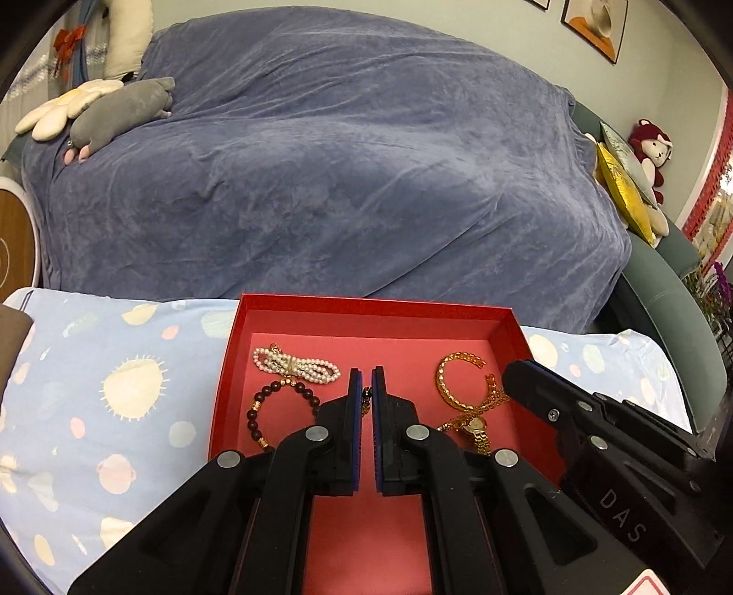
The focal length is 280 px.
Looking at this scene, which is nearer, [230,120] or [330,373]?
[330,373]

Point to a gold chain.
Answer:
(451, 389)

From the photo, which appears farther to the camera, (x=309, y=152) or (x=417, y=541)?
(x=309, y=152)

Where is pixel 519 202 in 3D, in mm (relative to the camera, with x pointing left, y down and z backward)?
(-408, -284, -649)

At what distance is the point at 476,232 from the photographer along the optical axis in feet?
2.173

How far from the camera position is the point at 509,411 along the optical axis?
0.227 metres

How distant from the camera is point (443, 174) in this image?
2.006 ft

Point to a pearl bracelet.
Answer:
[298, 365]

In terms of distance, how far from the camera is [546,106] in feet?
2.851

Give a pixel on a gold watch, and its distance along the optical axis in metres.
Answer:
(476, 428), 0.203 metres

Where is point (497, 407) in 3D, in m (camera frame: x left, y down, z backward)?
(-0.118, 0.091, -0.229)

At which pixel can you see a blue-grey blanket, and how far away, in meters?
(344, 160), 0.568 meters

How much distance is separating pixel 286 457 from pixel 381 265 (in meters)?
0.631

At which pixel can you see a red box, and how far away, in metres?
[320,305], 0.222 metres

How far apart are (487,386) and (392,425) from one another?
0.187 m

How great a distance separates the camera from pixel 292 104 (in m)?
0.716

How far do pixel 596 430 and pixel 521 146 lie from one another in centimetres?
112.0

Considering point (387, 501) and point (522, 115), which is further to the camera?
point (522, 115)

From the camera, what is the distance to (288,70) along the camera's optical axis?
2.209 ft

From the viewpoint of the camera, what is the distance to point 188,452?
0.514ft

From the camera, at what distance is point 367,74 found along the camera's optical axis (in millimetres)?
716

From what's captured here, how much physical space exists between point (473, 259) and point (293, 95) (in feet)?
2.514

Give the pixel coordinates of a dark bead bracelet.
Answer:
(254, 410)
